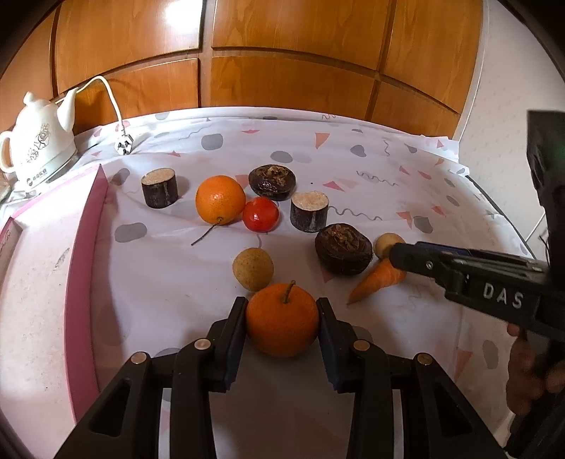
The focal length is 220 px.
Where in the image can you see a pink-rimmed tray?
(82, 254)

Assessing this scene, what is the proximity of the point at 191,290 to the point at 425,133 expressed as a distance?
2.318 ft

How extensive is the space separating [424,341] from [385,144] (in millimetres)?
339

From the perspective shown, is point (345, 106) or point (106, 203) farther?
point (345, 106)

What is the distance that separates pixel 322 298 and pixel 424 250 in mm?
73

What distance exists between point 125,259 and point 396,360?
177 millimetres

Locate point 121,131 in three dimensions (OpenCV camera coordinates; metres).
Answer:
(-0.252, -0.181, 0.239)

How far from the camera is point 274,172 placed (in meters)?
0.20

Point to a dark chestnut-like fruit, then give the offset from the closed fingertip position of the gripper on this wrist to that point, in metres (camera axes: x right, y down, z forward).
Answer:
(343, 248), offset (0.044, -0.033, 0.017)

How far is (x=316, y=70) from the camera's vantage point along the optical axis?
0.34 metres

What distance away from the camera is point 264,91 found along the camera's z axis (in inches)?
14.22

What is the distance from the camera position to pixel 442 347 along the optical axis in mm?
114

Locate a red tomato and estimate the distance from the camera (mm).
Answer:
(260, 219), 165 mm

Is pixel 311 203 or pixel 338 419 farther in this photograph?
pixel 311 203

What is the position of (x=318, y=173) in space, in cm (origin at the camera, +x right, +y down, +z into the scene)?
(4.8, -9.2, 26.4)

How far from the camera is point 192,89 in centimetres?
32.2

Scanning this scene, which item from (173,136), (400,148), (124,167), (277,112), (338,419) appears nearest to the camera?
(338,419)

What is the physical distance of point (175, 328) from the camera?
10.8 centimetres

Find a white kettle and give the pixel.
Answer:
(37, 148)

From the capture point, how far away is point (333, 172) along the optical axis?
272 mm

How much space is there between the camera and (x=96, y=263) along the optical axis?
0.404 ft

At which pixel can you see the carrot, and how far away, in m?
(374, 280), 0.140 m
